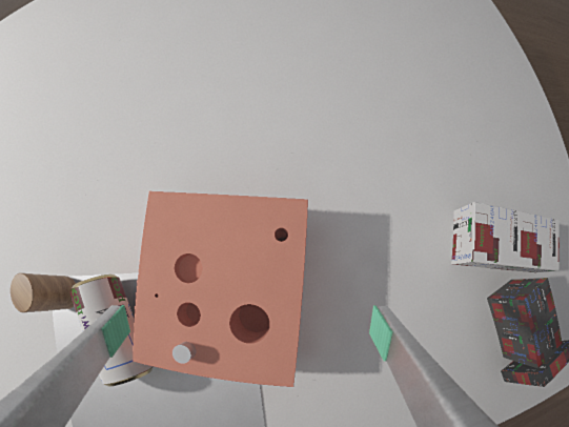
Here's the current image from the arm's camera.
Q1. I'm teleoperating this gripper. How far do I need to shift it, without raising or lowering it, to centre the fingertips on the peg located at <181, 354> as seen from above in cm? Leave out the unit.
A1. 9.5

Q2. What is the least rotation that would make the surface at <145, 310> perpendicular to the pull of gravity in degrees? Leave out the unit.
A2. 0

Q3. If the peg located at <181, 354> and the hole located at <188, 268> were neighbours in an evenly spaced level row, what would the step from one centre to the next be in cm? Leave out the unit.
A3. 7.9

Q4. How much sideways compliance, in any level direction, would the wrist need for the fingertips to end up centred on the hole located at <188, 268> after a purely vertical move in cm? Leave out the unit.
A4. 8.1

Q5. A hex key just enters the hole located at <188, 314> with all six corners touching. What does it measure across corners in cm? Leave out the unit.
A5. 2.4

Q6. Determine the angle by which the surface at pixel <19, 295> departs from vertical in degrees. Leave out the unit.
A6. 90

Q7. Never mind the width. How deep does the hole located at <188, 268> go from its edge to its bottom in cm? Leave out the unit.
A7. 1.3

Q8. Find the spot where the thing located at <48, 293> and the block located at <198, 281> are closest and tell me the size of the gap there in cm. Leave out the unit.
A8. 13.1

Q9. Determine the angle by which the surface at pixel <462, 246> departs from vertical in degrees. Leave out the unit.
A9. 0

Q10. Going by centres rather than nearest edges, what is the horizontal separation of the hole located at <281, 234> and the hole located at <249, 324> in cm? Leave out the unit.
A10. 8.7

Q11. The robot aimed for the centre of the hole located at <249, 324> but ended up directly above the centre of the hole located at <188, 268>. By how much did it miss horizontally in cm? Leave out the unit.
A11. 7.7

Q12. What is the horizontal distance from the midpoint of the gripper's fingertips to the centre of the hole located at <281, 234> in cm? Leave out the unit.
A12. 5.7

